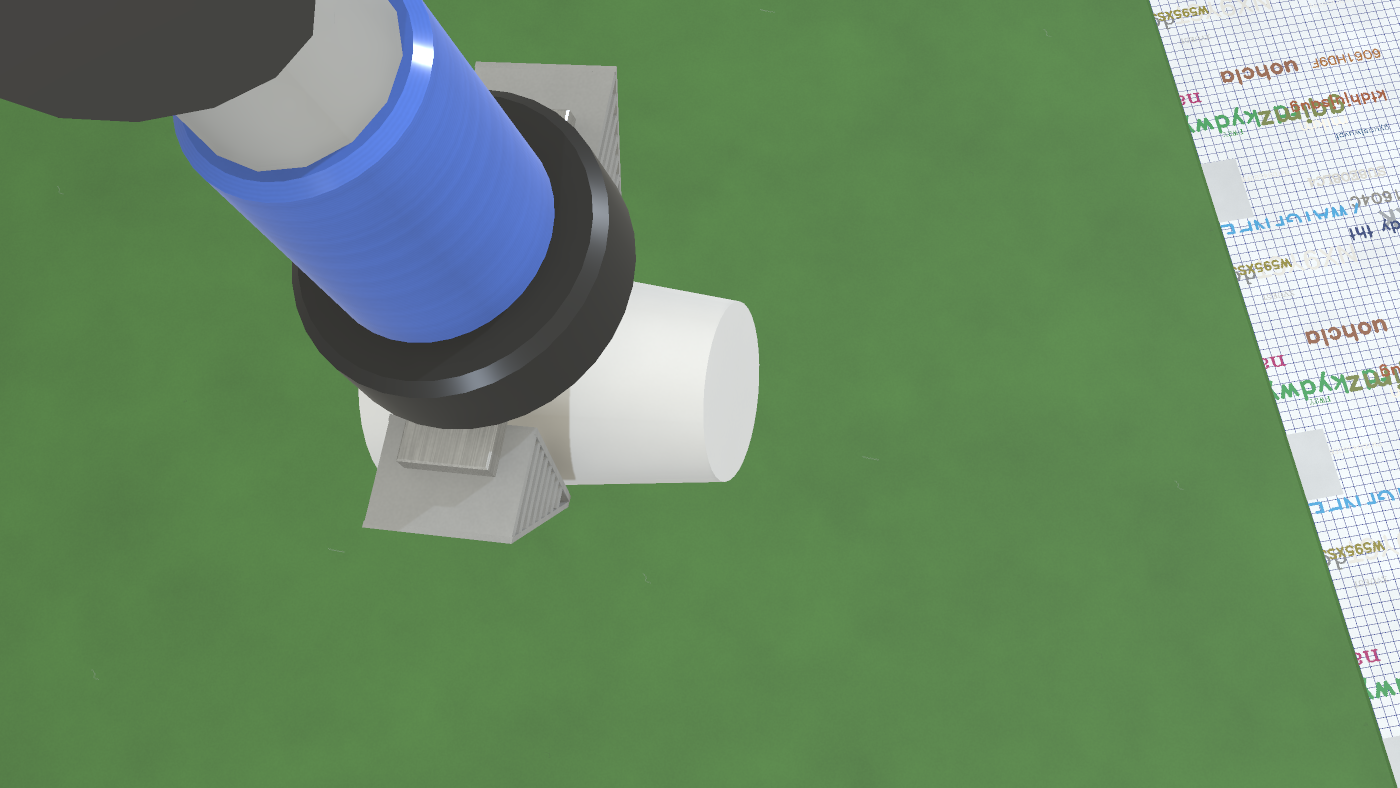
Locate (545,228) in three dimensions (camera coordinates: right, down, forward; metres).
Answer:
(-0.035, -0.037, 0.476)

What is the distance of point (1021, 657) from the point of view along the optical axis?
821mm

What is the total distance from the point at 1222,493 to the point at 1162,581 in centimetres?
4.6

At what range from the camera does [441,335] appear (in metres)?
0.475

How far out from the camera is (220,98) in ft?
1.216

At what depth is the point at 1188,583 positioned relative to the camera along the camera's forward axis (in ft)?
2.731

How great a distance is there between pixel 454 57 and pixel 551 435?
0.143 m

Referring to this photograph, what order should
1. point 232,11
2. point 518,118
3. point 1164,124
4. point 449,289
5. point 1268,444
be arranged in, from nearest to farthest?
point 232,11, point 449,289, point 518,118, point 1268,444, point 1164,124

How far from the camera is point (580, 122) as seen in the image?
0.531 meters

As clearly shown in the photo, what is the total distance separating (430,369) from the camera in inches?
18.85

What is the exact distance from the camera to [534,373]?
48.1 cm

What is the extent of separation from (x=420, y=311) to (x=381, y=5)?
78mm

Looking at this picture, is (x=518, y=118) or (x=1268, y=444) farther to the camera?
(x=1268, y=444)

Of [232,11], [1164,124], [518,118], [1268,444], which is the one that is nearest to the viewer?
[232,11]

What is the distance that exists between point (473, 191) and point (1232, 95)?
1.532 meters

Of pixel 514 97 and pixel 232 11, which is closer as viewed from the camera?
pixel 232 11

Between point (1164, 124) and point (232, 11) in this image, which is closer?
point (232, 11)

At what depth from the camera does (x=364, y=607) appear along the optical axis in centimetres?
83.0

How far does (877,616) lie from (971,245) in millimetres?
168

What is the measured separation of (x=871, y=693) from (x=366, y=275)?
1.374 ft

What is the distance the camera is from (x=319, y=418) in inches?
33.91

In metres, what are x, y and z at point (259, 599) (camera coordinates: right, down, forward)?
(-0.172, 0.080, 0.831)

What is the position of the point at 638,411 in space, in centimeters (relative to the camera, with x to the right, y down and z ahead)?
(-1.6, 0.4, 54.1)
